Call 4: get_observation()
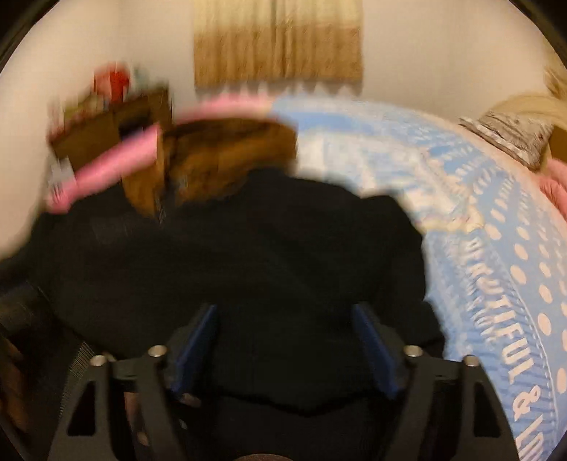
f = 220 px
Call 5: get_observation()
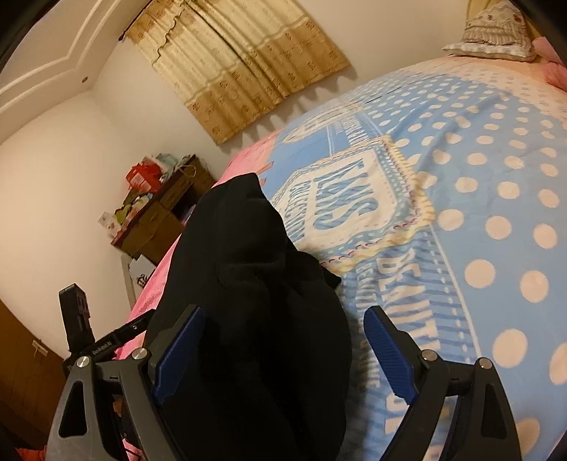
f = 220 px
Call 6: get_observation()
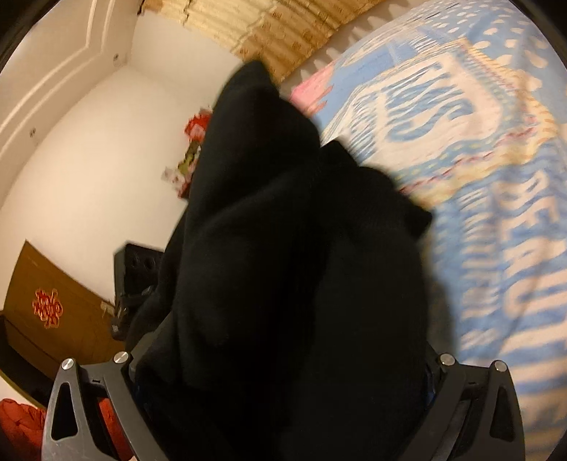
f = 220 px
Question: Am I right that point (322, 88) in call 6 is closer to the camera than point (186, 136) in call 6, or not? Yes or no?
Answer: Yes.

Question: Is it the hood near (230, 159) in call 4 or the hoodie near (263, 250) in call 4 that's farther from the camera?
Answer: I think the hood.

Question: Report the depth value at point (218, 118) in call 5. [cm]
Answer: Approximately 186.3 centimeters.

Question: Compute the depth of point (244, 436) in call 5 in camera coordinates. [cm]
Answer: Point (244, 436) in call 5 sits about 7.8 centimeters away.

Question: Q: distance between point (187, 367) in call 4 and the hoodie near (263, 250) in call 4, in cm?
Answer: Looks like 9.7 centimeters.

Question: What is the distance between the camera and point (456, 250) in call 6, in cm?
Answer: 9.8 centimeters, roughly.

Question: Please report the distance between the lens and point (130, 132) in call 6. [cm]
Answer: The camera is 171.8 centimeters from point (130, 132) in call 6.

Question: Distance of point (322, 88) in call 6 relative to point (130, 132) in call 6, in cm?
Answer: Around 206.4 centimeters.

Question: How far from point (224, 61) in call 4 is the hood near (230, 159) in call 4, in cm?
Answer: Straight line: 188.2 centimeters.

